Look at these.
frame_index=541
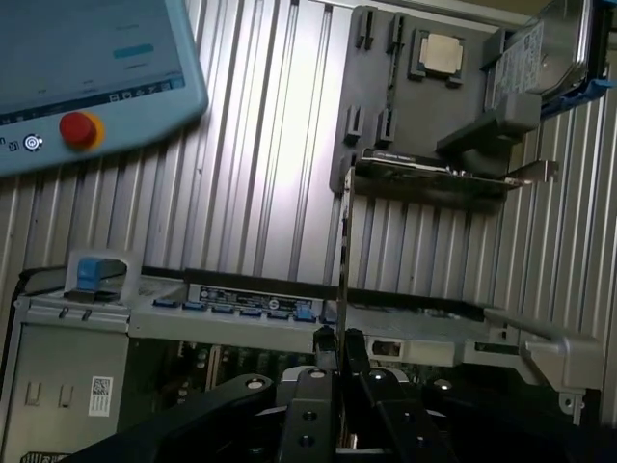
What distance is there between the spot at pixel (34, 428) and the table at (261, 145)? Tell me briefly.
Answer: Around 314 millimeters, point to point.
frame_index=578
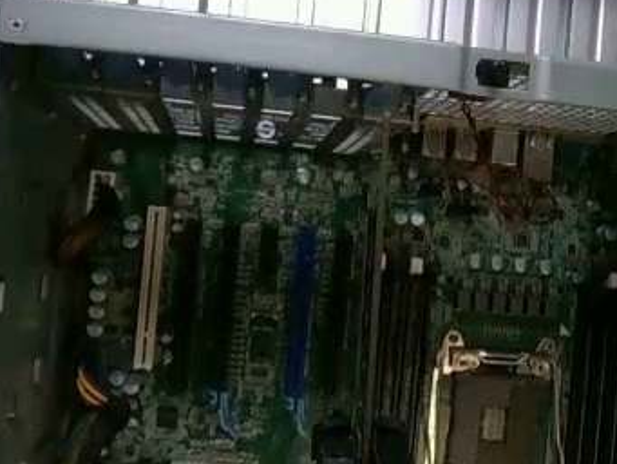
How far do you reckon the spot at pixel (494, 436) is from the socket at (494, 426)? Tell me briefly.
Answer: 5 millimeters
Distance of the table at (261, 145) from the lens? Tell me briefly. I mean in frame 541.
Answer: Roughly 423 millimeters.
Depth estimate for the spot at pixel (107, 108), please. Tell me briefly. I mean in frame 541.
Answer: Somewhere near 367 millimeters.
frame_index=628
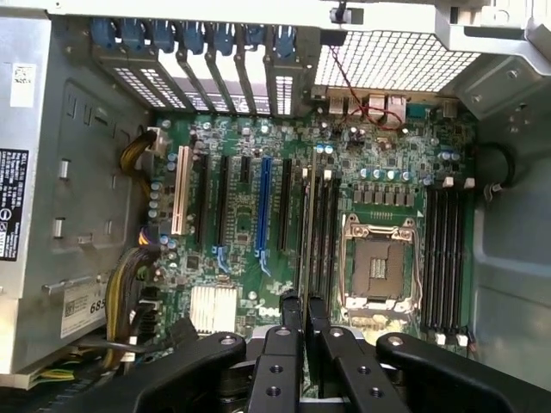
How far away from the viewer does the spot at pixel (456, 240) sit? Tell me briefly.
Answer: Depth: 328 millimeters.
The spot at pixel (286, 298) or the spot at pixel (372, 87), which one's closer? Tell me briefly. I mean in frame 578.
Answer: I'd say the spot at pixel (372, 87).
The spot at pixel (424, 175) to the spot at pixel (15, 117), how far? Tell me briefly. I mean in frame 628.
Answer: Roughly 331 millimeters in a straight line.
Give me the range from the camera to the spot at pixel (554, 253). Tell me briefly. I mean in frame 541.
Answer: Roughly 457 millimeters.
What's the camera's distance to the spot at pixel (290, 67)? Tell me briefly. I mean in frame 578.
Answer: Looks like 244 millimeters.
